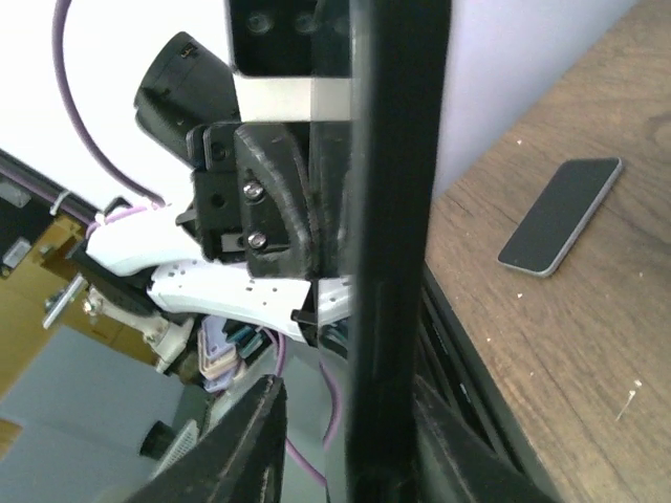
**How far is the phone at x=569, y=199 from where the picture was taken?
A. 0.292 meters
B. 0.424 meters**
B

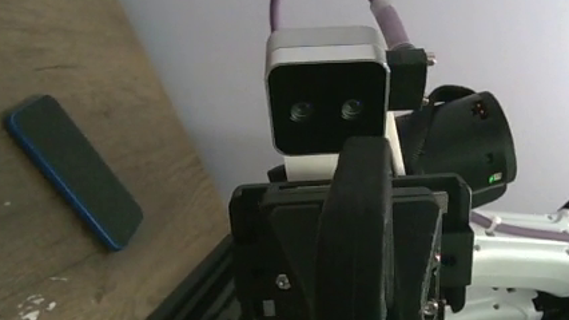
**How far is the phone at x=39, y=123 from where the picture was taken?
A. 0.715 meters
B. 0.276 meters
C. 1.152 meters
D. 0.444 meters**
D

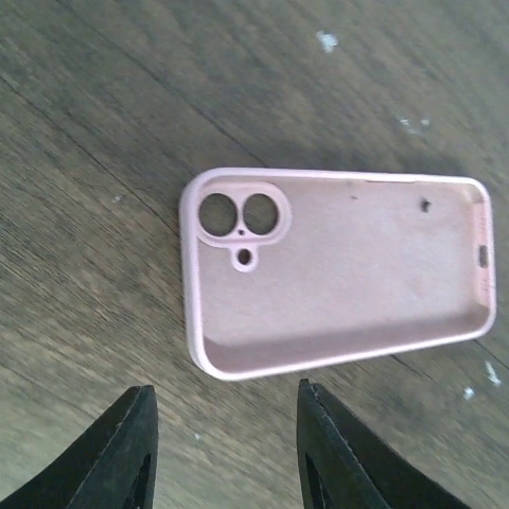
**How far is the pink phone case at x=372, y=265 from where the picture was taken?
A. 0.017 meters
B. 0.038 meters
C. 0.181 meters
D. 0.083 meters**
C

